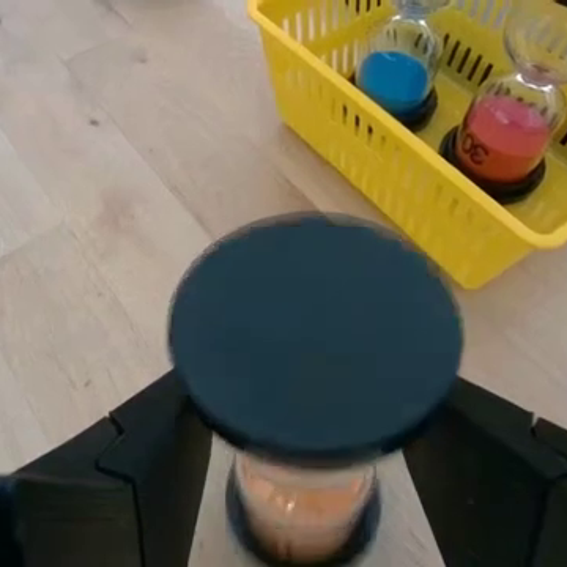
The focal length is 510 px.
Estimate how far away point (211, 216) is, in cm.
22.5
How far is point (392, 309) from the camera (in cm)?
7.6
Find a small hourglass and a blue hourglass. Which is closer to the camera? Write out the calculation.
Small hourglass: at (314, 334), depth ~ 7.4 cm
Blue hourglass: at (392, 76), depth ~ 22.6 cm
Compare the depths: 7.4 < 22.6
Closer: small hourglass
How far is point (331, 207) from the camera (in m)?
0.227
